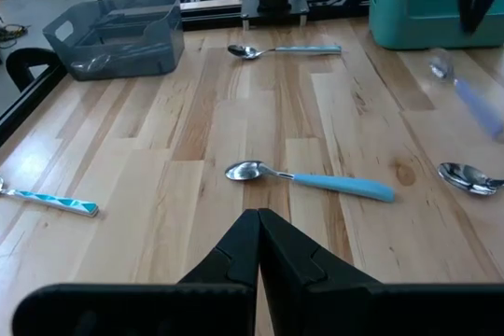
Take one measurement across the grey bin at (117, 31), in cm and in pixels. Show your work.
Real span ≈ 20.1 cm
Edge pixels: (50, 44), (182, 33)
Span in pixels = √((182 - 50)² + (44 - 33)²) = 132 px
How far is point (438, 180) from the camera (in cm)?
27.4
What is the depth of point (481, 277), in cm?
21.1
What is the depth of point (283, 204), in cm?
27.4
